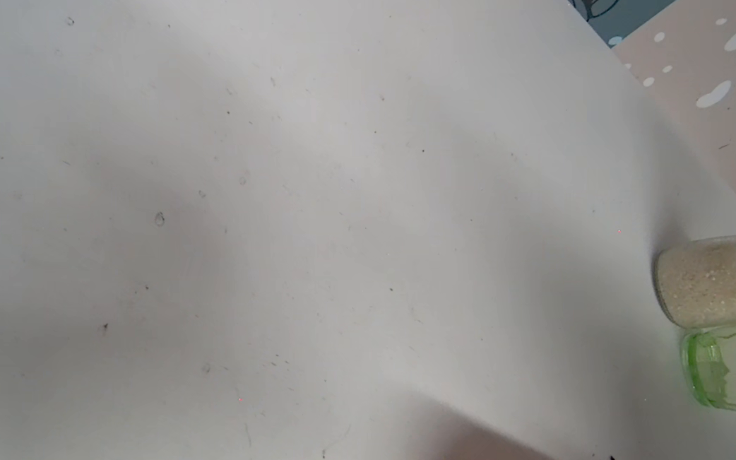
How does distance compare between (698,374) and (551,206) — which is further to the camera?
(698,374)

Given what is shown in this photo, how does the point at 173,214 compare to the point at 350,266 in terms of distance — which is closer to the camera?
the point at 173,214

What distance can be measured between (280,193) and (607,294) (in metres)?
0.28

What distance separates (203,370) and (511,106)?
0.953 feet

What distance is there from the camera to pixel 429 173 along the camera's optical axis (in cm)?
30.4

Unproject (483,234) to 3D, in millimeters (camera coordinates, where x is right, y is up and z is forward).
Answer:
(66, -5, 322)

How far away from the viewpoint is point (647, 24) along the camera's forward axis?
1.811ft

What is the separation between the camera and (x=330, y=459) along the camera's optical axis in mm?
205

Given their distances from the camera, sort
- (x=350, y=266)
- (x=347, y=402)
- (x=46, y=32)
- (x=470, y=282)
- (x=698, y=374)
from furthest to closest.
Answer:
(x=698, y=374) → (x=470, y=282) → (x=350, y=266) → (x=347, y=402) → (x=46, y=32)

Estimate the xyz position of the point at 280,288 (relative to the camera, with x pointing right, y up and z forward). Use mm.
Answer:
(-40, -25, 212)

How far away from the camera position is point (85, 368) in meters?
0.15

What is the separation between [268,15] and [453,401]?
0.21 m

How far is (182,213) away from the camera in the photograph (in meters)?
0.19

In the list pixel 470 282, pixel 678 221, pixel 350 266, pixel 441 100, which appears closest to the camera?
pixel 350 266

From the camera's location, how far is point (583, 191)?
41.7cm

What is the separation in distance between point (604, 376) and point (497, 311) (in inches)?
4.35

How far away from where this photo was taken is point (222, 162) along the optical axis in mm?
210

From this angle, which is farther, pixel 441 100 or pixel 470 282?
pixel 441 100

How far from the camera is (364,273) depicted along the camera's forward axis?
248 mm

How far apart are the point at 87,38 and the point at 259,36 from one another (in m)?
0.09

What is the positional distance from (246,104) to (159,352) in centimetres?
11.9

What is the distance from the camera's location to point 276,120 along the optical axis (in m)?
0.24

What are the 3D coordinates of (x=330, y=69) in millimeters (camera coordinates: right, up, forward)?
(-23, 81, 274)
